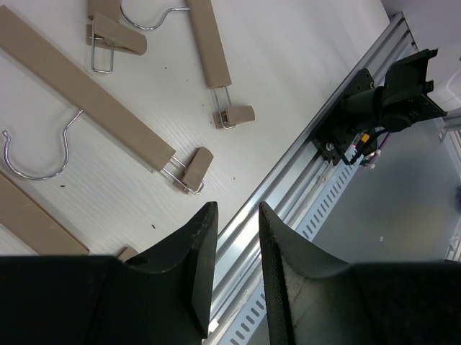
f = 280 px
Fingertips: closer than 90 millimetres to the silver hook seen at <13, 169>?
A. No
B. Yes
A
